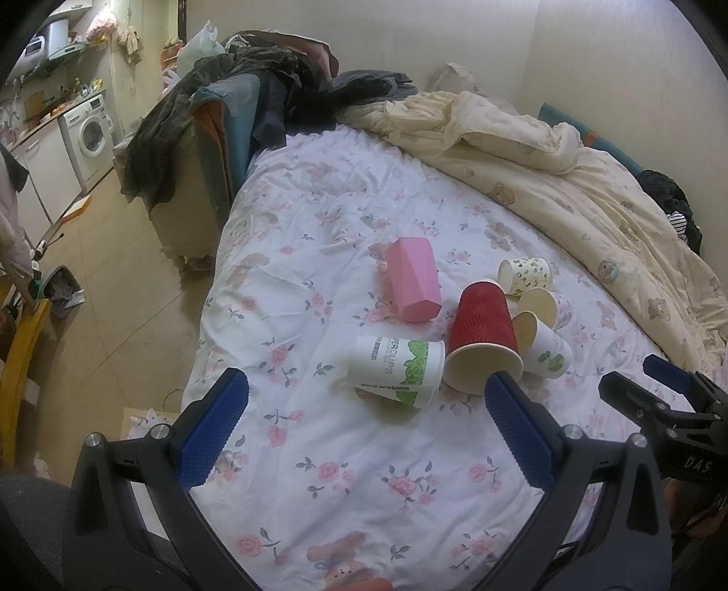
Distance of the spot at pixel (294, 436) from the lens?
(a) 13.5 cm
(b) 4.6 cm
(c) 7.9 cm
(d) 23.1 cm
d
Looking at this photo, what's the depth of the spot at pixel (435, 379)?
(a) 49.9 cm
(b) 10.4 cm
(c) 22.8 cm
c
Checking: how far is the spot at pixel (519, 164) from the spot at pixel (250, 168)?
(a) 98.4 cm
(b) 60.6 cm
b
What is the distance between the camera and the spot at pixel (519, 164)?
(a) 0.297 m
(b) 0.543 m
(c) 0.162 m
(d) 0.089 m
b
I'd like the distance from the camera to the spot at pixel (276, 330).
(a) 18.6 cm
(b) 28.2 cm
b
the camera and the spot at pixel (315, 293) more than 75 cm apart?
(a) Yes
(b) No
b
